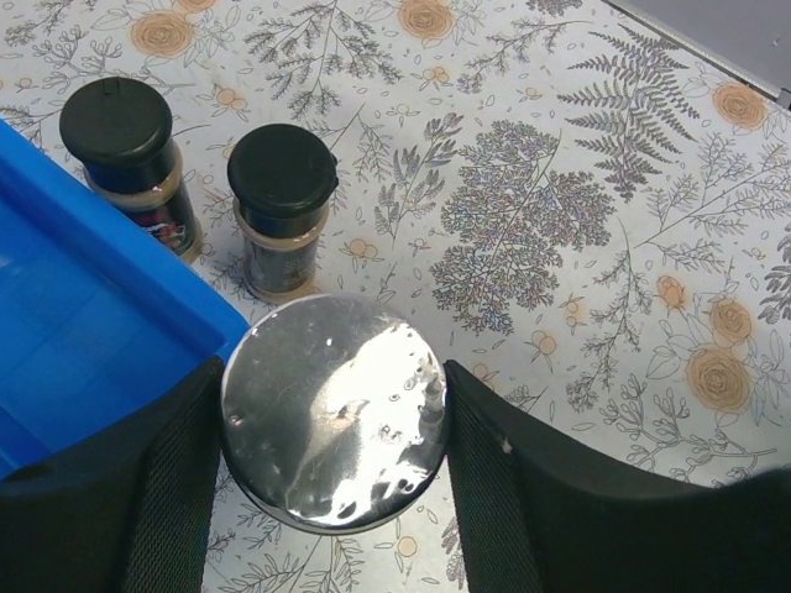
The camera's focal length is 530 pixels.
To grasp the silver-lidded jar near (336, 414), what opening width is needed (inches)?
Answer:
2.0
Which of these two is further from the camera: the blue tray, the silver-lidded jar near (336, 414)?
Answer:
blue tray
